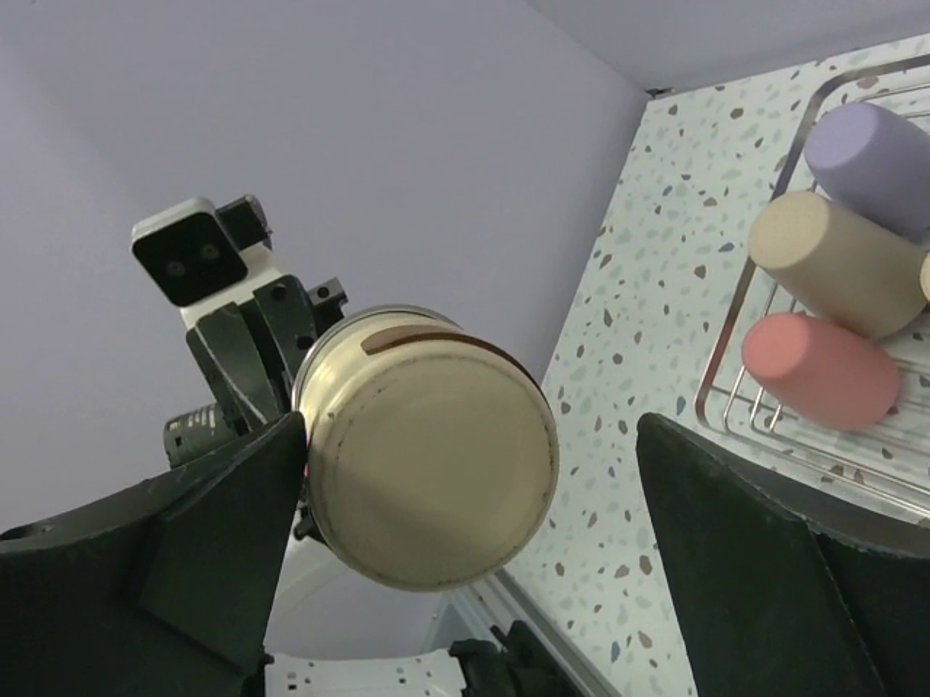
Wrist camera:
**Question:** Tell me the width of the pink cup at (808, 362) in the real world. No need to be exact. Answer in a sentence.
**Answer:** The true width of the pink cup at (808, 362) is 0.07 m.

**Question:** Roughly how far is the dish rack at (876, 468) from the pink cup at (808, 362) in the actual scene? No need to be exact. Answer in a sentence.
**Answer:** The actual distance between the dish rack at (876, 468) and the pink cup at (808, 362) is close to 0.14 m.

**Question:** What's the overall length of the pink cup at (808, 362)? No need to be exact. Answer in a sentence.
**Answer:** Based on the photo, the length of the pink cup at (808, 362) is estimated at 0.12 m.

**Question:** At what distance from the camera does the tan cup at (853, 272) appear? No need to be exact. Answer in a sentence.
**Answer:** The distance from the camera to the tan cup at (853, 272) is 0.40 m.

